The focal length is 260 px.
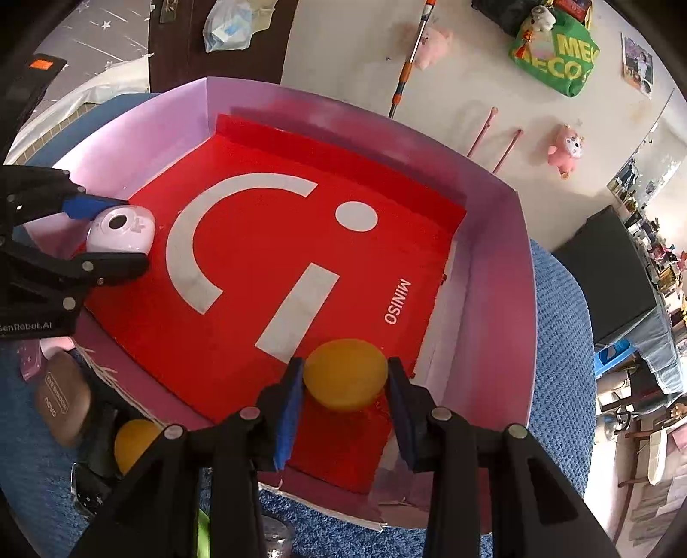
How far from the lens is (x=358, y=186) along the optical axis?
20.5 centimetres

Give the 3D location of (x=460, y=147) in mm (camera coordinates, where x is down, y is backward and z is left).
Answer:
(-707, -997, -546)

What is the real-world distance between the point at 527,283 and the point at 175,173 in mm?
274

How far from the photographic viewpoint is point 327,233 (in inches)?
7.08

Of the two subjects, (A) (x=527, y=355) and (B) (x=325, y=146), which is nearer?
(A) (x=527, y=355)

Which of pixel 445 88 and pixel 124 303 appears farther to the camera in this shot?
pixel 445 88

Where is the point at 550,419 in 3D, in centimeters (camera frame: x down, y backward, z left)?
(10.0, -15.0, -17.0)

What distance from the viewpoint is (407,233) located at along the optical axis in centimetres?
19.2

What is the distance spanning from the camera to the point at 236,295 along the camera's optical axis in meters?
0.144

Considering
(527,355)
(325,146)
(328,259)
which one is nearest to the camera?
(527,355)

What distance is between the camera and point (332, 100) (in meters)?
0.164

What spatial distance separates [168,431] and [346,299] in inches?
4.68

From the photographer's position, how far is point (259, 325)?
5.46 inches

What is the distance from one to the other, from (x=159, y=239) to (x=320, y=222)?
118 millimetres

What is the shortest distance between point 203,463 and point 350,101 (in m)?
1.412

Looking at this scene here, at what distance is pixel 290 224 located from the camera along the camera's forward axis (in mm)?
177

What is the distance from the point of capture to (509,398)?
8.8cm

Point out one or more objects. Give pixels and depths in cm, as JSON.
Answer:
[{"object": "yellow disc", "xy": [346, 380], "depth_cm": 10.5}]
